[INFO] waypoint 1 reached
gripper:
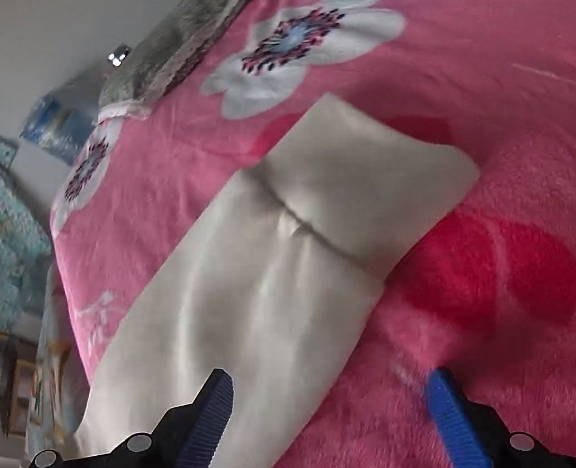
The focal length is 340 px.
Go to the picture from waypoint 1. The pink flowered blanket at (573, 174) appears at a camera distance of 11.4 cm.
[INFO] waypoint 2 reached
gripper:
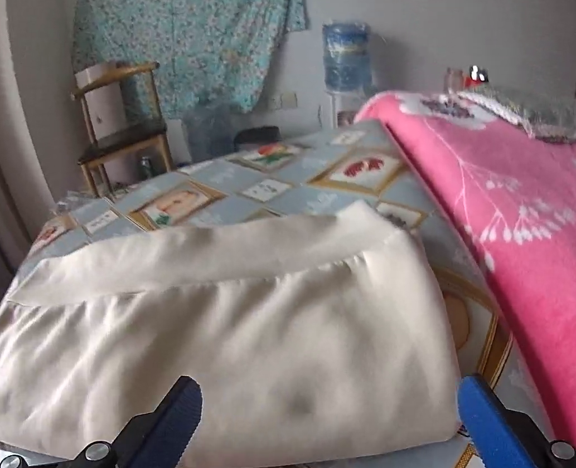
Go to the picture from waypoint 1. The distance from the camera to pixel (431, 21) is 23.2 cm.
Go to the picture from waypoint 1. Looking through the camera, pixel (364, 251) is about 14.5 cm away.
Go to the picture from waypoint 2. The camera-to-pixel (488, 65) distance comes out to 178.8 cm.
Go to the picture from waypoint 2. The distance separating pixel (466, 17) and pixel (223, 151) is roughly 170.7 cm.
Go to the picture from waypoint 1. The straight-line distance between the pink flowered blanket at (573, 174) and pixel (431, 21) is 19.4 cm.
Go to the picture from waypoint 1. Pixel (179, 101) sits 45.9 cm from the camera.
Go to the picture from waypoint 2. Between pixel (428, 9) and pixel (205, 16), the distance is 127.8 cm.
